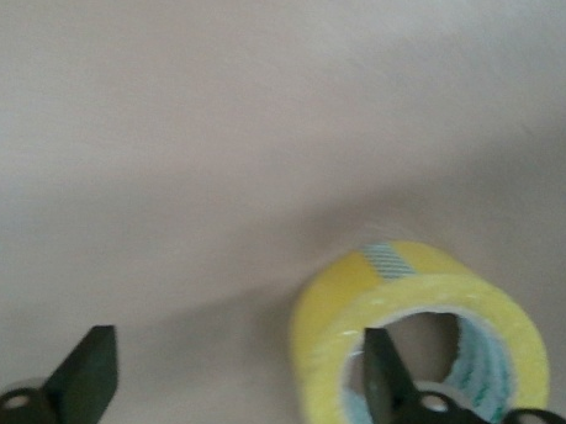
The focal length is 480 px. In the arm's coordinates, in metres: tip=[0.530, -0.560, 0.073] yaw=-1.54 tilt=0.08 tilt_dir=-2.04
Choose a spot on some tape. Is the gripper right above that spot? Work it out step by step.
Tape: at (419, 355)
Going straight down, the gripper lands at: (238, 286)
Error right in the image: about 0.093 m
Error up in the image: about -0.041 m
Image right, in the arm's axes = (cos(yaw), sin(yaw)) = (cos(-1.54), sin(-1.54)) = (0.031, -1.000)
Image up, in the arm's axes = (-sin(yaw), cos(yaw)) = (1.000, 0.031)
Move = error right * image right + error up * image up = 0.093 * (0.031, -1.000) + (-0.041) * (1.000, 0.031) = (-0.038, -0.094) m
Target = tip + move = (0.530, -0.560) + (-0.038, -0.094) = (0.492, -0.654) m
Distance to move = sqrt((-0.038)^2 + (-0.094)^2) = 0.101 m
Lined up (within 0.02 m)? 0.101 >= 0.02, so no
